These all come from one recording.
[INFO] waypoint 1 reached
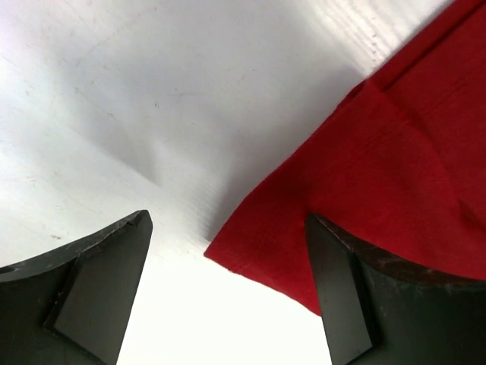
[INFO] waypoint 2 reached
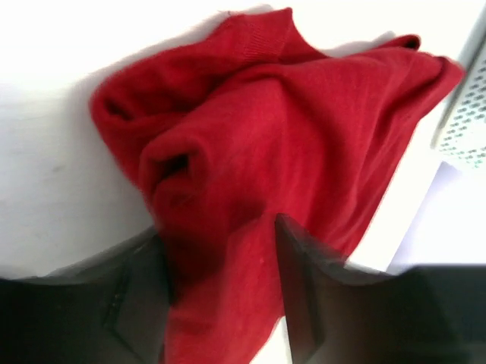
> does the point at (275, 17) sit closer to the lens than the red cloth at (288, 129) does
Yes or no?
Yes.
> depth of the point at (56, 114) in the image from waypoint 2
Approx. 90 mm.
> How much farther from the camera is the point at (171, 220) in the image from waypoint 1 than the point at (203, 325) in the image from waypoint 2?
42 mm.
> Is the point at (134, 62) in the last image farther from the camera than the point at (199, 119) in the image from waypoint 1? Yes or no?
No.
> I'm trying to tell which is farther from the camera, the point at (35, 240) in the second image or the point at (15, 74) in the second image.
The point at (35, 240) in the second image.
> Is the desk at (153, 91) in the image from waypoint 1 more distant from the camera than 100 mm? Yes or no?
Yes.
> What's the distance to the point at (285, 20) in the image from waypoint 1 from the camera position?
Approx. 114 mm.
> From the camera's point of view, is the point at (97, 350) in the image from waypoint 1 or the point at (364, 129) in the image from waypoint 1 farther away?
The point at (364, 129) in the image from waypoint 1.
